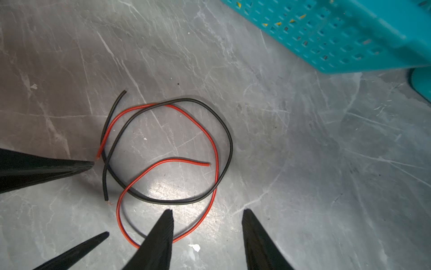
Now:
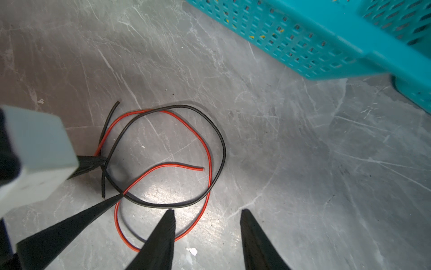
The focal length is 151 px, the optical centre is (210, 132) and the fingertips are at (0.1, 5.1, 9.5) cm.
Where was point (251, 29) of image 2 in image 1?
[266, 14]
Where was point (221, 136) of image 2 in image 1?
[228, 130]
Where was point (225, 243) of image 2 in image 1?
[229, 239]
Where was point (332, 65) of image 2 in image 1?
[355, 56]
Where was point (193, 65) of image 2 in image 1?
[200, 53]
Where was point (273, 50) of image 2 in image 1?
[288, 39]
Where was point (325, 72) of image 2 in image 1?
[343, 65]
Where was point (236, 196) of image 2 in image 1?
[242, 192]
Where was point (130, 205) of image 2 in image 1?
[131, 199]
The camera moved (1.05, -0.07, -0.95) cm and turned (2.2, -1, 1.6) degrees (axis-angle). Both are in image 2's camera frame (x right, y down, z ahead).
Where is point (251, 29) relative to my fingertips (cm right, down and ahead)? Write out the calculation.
Same point in image 1: (266, 14)
Lens distortion: small
Corrected for the turn = (266, 14) rotated by (-2.2, 1, -1.6) degrees = (264, 21)
Shift in x = 264 − 251 = 13 px
Pixels from centre = 264 − 210 = 54 px
Depth = (focal length × move right − pixels from centre × move ahead) ÷ shift = (151 × 1.05 − 54 × (-0.95)) ÷ 13 = (158.55 − (-51.3)) ÷ 13 = 209.85 ÷ 13 = 16.1 cm
Right of the camera ≈ 4.3 cm
Down from the camera ≈ -10.2 cm
From the fingertips = (right, down, depth) − fingertips = (4.3, -10.2, 16.1) − (0.1, 5.1, 9.5) = (4.2, -15.3, 6.6) cm
Between the fingers? no
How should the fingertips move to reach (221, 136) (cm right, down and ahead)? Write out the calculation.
Same point in image 1: (228, 130)
Lens distortion: small
Corrected for the turn = (228, 130) rotated by (-2.2, 1, -1.6) degrees = (231, 135)
Shift in x = 231 − 221 = 10 px
Pixels from centre = 231 − 210 = 21 px
Depth = (focal length × move right − pixels from centre × move ahead) ÷ shift = (151 × 1.05 − 21 × (-0.95)) ÷ 10 = (158.55 − (-19.95)) ÷ 10 = 178.5 ÷ 10 = 17.9 cm
Right of the camera = (x − centre x) × depth ÷ focal length = (221 − 210) × 17.9 ÷ 151 = 1.3 cm
Down from the camera = (y − centre y) × depth ÷ focal length = (136 − 132) × 17.9 ÷ 151 = 0.5 cm
From the fingertips = (right, down, depth) − fingertips = (1.3, 0.5, 17.9) − (0.1, 5.1, 9.5) = (1.2, -4.6, 8.4) cm
Between the fingers? no
